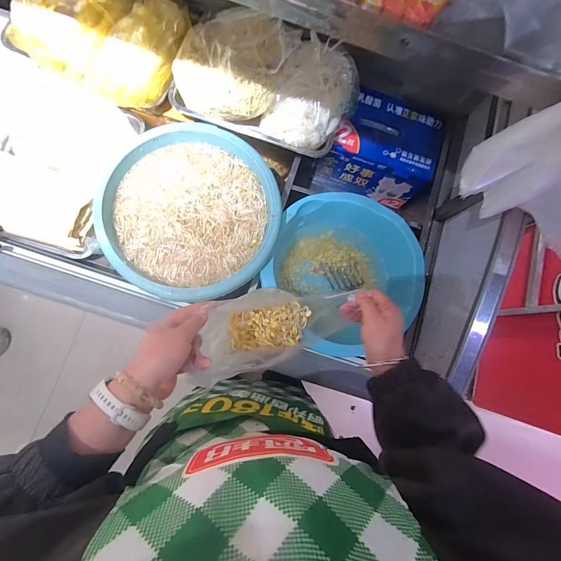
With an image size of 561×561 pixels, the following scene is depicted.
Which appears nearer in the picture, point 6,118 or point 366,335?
point 366,335

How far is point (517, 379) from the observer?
109.4 centimetres

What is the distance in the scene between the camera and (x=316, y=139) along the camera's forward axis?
0.685 metres

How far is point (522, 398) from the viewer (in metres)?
1.069

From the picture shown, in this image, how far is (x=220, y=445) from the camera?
0.286 metres

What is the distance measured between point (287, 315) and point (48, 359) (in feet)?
3.982

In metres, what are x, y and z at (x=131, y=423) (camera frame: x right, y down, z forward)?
(-0.152, 0.145, 0.303)

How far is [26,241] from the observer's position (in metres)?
0.671

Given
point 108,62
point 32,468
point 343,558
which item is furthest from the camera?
point 108,62

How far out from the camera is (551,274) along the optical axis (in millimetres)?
1061

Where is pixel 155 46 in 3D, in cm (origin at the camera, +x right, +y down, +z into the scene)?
(-27.0, -50.6, 64.5)

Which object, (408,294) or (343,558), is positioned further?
(408,294)

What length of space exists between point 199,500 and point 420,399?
280 mm

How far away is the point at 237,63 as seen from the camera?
2.023 ft

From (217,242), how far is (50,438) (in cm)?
44.1

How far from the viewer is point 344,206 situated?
0.754 metres

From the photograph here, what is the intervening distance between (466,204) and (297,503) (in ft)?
2.316

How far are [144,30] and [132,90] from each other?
0.136m

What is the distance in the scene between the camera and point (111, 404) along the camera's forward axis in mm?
294

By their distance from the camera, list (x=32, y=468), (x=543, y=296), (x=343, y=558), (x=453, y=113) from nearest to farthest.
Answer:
(x=343, y=558), (x=32, y=468), (x=453, y=113), (x=543, y=296)

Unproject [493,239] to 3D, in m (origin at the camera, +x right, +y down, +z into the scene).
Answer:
(0.400, -0.077, 0.559)

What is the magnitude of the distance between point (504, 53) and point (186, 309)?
526 mm
